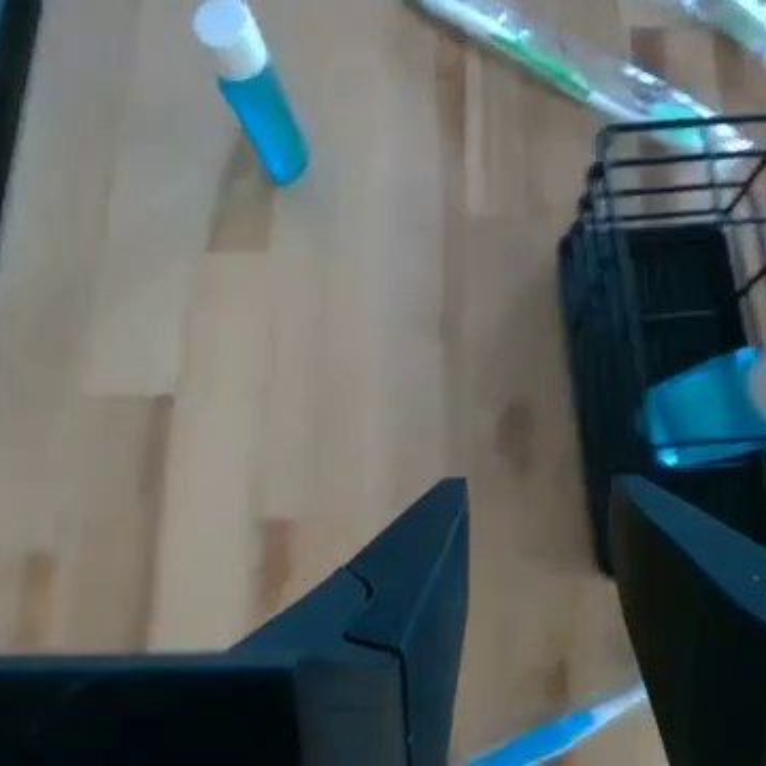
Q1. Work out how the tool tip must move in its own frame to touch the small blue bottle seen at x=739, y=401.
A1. 7.9 centimetres right, 3.6 centimetres down, 12.9 centimetres forward

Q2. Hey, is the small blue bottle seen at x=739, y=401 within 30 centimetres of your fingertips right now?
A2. yes

